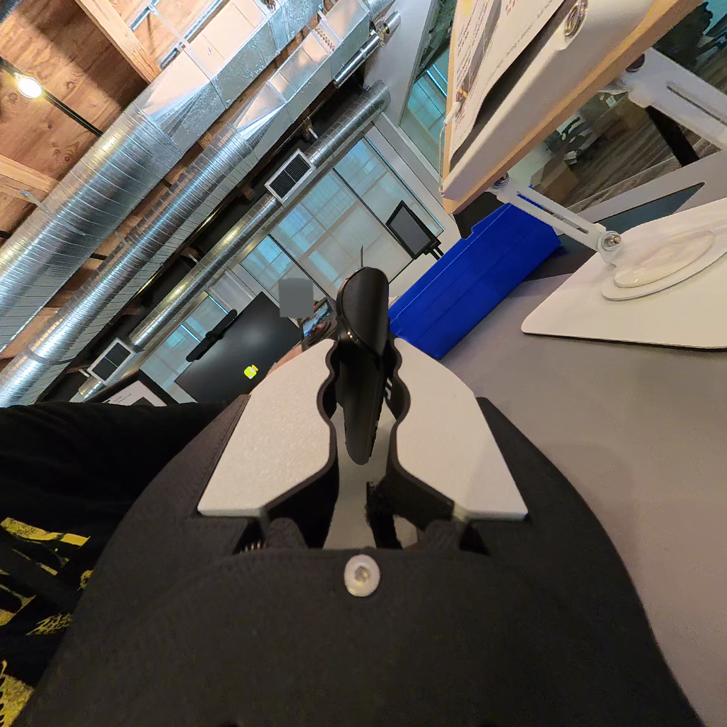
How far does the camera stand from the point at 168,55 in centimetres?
250.6

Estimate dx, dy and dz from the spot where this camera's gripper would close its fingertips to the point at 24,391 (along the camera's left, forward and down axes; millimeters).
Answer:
(3700, 3181, 312)

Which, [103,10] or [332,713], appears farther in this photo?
[103,10]

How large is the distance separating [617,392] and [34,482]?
52.9 cm

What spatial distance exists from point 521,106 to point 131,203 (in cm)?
335.9

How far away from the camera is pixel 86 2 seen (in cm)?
170.1

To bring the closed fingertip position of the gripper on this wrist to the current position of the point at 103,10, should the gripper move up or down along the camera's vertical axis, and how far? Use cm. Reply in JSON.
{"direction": "up", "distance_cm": 205.3}

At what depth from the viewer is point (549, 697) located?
1.51 inches

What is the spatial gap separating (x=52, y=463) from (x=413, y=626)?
45.2cm

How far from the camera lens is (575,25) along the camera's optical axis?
135 millimetres

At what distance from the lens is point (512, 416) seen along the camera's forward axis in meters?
0.256

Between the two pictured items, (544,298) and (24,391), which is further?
(24,391)

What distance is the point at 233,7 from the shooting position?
7.260 feet

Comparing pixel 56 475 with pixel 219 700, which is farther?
pixel 56 475

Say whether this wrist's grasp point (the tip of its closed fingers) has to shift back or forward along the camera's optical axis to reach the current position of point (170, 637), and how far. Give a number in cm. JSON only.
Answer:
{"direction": "back", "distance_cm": 10.1}

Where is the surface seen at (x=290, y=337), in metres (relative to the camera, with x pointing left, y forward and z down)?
(0.958, 3.989, -0.344)

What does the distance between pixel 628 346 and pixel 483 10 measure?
0.302 metres

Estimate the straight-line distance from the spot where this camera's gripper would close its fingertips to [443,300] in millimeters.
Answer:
360

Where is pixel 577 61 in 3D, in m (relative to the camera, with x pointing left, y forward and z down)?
(-0.102, 0.146, -0.144)

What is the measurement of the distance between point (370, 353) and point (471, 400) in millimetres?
39

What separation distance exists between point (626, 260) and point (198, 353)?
4231 mm

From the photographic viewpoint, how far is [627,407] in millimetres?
183

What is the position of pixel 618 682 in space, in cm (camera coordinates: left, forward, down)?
(-3.3, 4.0, 4.1)

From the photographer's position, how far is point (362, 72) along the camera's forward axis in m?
4.270

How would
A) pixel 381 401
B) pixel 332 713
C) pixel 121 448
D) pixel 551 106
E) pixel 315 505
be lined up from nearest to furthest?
pixel 332 713 < pixel 315 505 < pixel 381 401 < pixel 551 106 < pixel 121 448

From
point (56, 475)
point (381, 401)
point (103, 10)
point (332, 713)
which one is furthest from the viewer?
point (103, 10)

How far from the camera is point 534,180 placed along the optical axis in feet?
13.888
